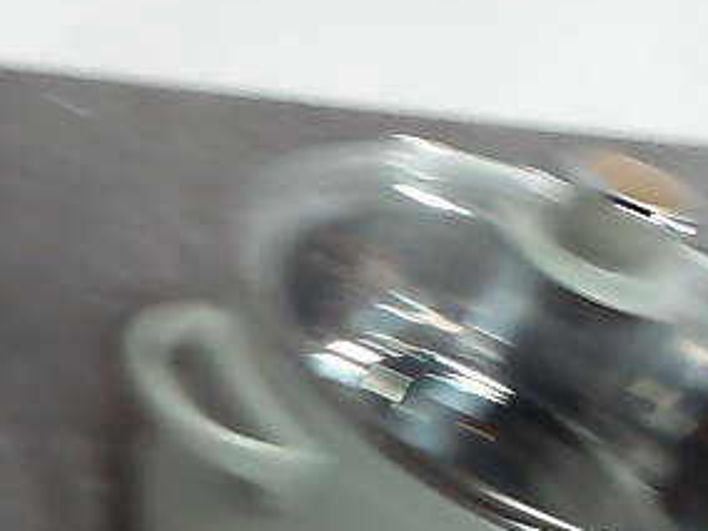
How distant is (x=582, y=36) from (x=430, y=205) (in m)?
0.52

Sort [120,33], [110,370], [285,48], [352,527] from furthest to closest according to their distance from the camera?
[285,48] → [120,33] → [110,370] → [352,527]

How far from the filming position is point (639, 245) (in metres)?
0.35

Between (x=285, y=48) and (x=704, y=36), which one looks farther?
(x=704, y=36)

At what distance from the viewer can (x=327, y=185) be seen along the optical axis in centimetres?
42.5

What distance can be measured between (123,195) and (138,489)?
27.2 centimetres

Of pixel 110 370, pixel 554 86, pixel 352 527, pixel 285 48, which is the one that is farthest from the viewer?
pixel 554 86

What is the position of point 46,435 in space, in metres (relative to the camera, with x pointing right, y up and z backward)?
(-0.127, -0.070, -0.461)

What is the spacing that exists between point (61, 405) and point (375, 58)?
18.08 inches

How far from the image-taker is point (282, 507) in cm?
32.4

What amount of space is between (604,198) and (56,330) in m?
0.28

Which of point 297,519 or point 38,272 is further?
point 38,272

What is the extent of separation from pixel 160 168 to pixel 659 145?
1.734 feet

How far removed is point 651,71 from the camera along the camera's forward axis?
98.8 cm

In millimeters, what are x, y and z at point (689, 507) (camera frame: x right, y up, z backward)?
(135, -98, -455)

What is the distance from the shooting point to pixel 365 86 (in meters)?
0.87

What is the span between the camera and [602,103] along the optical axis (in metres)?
0.98

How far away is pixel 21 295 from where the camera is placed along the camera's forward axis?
534mm

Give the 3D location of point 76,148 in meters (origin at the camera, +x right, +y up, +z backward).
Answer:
(-0.164, 0.069, -0.672)

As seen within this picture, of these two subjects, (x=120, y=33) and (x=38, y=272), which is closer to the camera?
(x=38, y=272)

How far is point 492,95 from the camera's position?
93.0 centimetres

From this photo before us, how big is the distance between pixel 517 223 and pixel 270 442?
0.371 feet

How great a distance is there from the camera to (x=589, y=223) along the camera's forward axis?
355 millimetres
